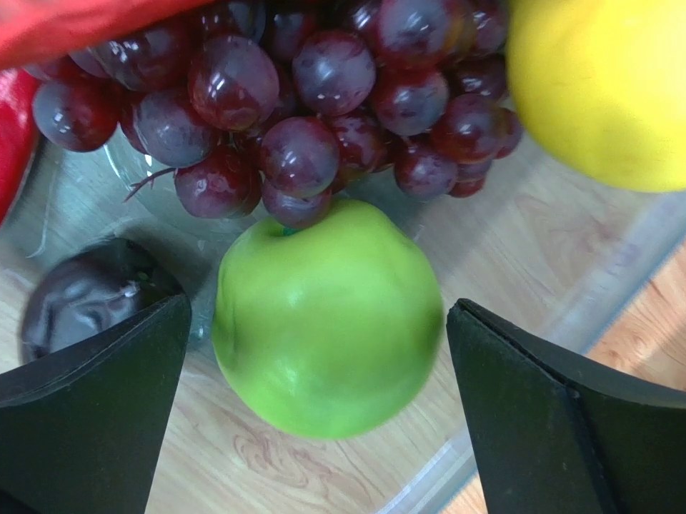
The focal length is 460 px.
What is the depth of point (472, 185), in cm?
16.8
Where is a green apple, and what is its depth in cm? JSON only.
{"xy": [326, 329], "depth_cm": 12.9}
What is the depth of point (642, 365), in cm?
24.1
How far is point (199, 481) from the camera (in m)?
0.23
